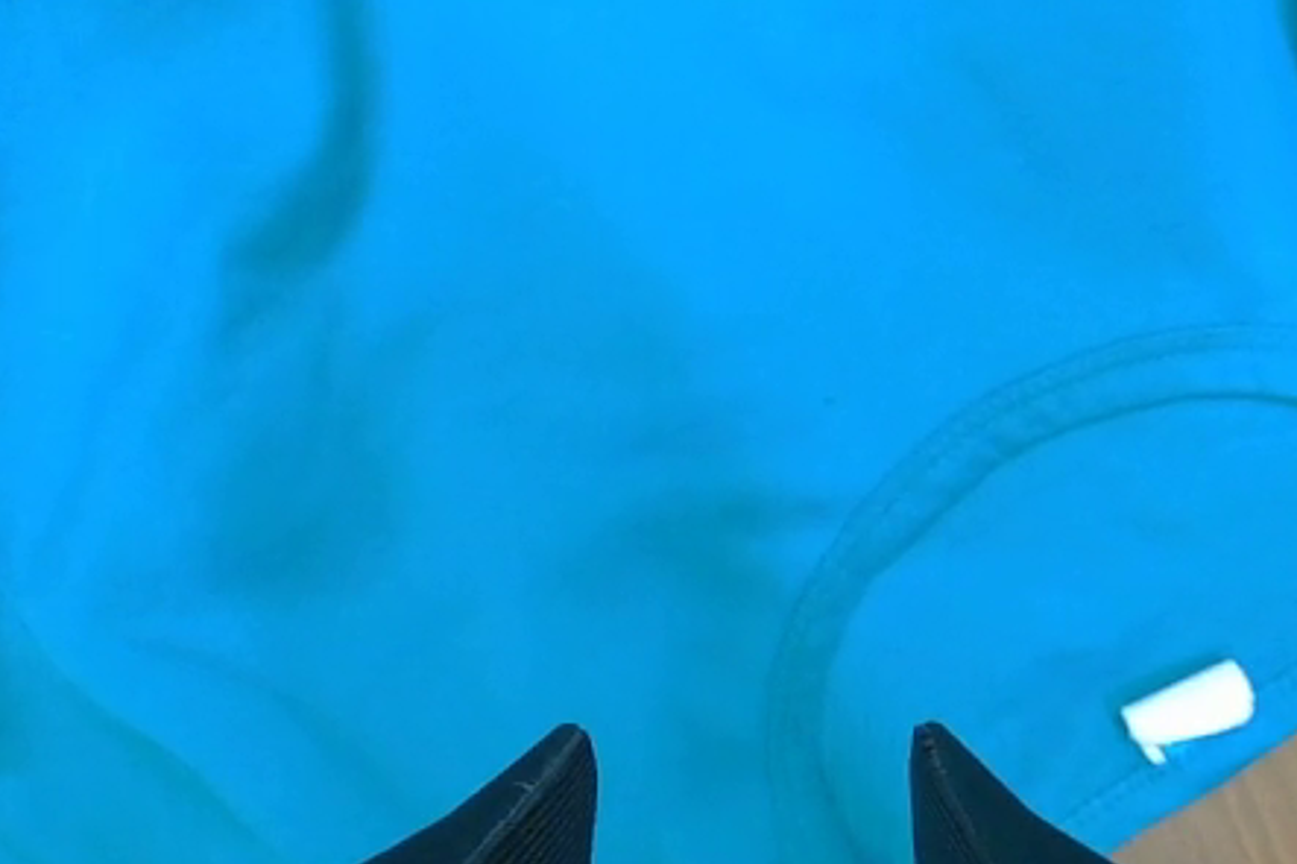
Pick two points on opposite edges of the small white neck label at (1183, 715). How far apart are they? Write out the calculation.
Real size ≈ 2.6 cm
Edge pixels: (1135, 739), (1249, 685)
Apparent size = sqrt((1249 - 1135)^2 + (739 - 685)^2) = 126 px
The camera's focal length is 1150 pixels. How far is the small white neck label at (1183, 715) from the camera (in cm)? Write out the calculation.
Distance = focal length * real size / apparent size = 1150 * 2.6 / 126 = 23.7 cm
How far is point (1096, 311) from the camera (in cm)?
23.2
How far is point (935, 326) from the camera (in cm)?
23.0
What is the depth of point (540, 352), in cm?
22.2
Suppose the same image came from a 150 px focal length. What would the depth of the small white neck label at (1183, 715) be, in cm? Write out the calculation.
Distance = focal length * real size / apparent size = 150 * 2.6 / 126 = 3.1 cm
